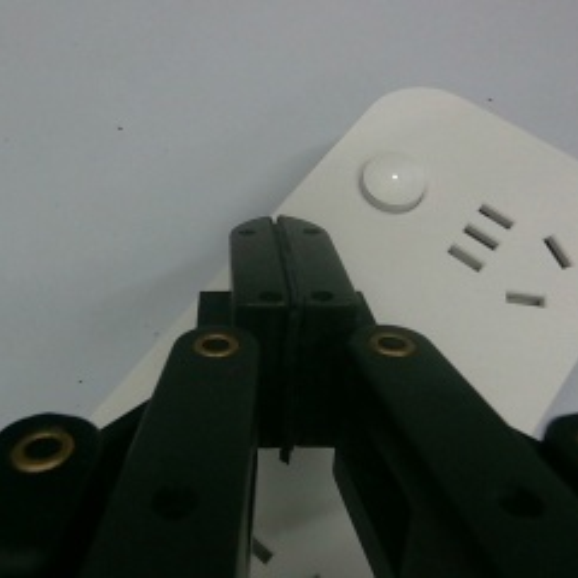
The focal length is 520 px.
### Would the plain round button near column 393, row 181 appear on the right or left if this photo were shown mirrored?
left

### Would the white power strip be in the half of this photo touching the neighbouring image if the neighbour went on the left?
no

